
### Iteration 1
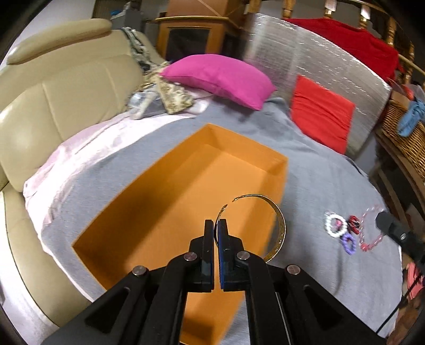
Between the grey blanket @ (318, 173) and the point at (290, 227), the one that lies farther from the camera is the grey blanket @ (318, 173).
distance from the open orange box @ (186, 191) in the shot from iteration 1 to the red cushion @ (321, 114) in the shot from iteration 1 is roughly 85.5 centimeters

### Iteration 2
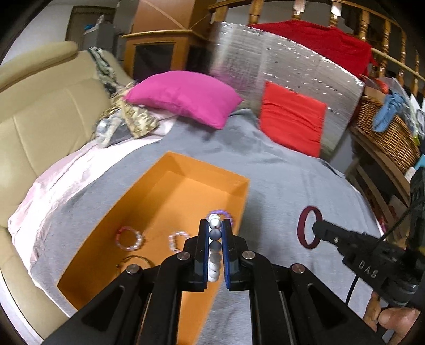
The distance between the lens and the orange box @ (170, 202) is 33.6 centimeters.
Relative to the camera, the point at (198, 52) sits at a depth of 75.1 centimeters.
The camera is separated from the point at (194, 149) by 51.3 centimeters.
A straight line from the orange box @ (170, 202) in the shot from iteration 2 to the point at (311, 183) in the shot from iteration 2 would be 47.9 centimeters long.
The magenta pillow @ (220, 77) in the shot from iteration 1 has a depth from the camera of 44.0 centimeters.
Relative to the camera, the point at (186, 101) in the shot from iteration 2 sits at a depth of 45.6 centimeters.
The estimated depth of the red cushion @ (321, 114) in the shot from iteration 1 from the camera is 69.1 centimeters.
